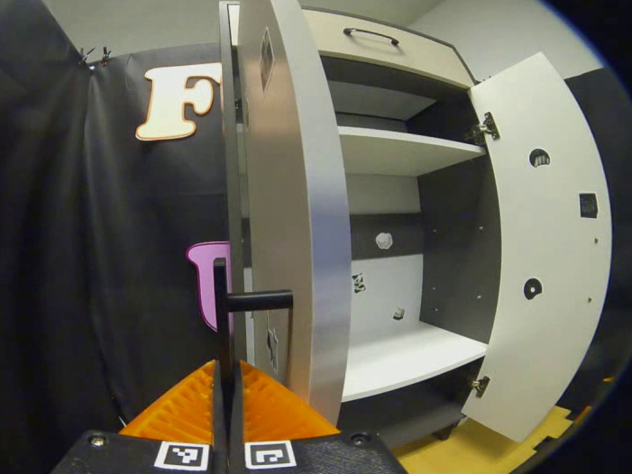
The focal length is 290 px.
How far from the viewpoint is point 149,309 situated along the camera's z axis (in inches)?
25.35

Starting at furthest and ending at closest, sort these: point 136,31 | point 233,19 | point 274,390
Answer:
point 136,31
point 233,19
point 274,390

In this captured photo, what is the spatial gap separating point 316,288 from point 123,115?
2.745 feet

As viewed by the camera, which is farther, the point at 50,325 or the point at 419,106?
the point at 419,106

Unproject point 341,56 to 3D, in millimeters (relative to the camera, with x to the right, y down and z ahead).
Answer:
(67, -327, 385)

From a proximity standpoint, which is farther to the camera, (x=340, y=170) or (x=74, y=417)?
(x=74, y=417)

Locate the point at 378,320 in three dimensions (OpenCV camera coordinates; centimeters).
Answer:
(17.7, 24.6, 73.5)

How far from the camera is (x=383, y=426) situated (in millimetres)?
518

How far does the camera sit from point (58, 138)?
0.432 m

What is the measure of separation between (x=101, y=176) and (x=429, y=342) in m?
0.955

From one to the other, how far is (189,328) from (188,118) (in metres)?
0.656

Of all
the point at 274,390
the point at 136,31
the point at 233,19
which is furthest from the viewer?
the point at 136,31

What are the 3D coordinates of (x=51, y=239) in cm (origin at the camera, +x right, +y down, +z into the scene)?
(-55.4, 0.6, 42.4)

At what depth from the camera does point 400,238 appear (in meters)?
0.741

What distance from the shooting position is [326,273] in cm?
10.4

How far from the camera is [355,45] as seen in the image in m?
0.387

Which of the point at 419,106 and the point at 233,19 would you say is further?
the point at 419,106

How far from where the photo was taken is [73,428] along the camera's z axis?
1.120 ft

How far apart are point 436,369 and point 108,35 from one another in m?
1.436

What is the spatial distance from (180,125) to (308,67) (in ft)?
2.257

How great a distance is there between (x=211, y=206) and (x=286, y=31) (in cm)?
64.0

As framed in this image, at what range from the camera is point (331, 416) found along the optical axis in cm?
10.5

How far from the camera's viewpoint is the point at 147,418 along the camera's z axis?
68mm
